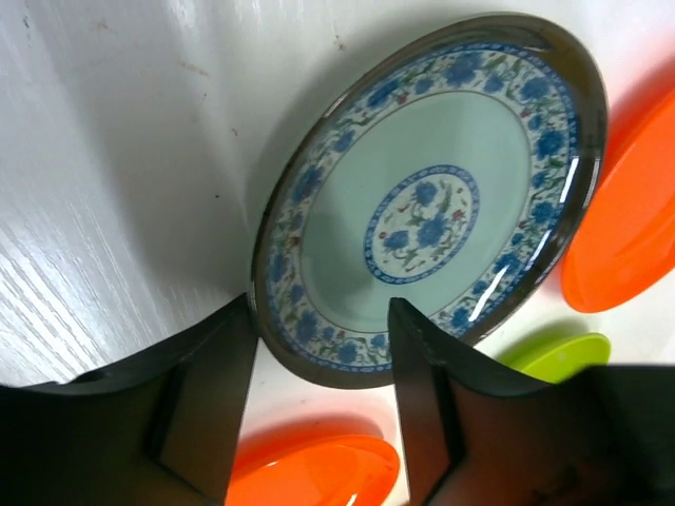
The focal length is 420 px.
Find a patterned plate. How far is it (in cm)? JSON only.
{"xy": [439, 189], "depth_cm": 15.0}
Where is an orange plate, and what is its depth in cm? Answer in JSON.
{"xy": [622, 248], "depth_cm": 24.4}
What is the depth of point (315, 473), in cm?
23.1
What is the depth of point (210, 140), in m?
0.11
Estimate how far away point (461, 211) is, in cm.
16.2
